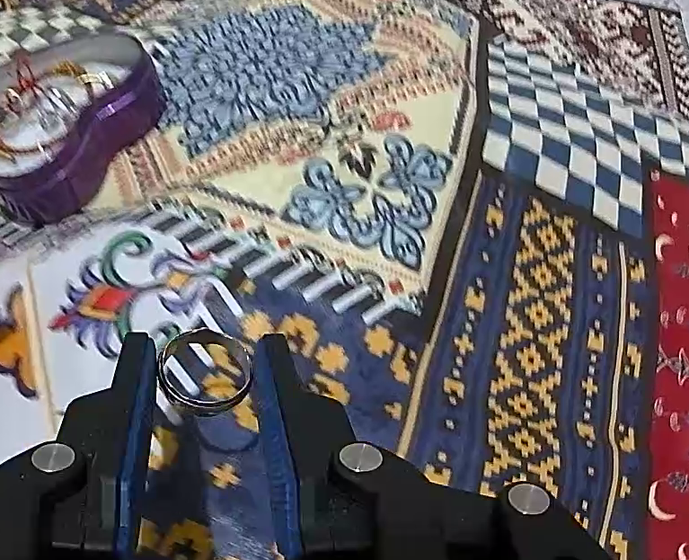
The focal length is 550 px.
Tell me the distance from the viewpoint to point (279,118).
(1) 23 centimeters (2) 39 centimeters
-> (1) 23 centimeters
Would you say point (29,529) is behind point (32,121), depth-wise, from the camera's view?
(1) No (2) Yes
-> (1) No
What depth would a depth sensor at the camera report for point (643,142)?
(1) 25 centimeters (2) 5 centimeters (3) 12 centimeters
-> (1) 25 centimeters
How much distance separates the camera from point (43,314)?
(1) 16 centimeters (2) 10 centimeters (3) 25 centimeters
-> (1) 16 centimeters
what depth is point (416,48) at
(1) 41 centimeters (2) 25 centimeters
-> (2) 25 centimeters
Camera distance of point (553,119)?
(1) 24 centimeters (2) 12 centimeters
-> (1) 24 centimeters
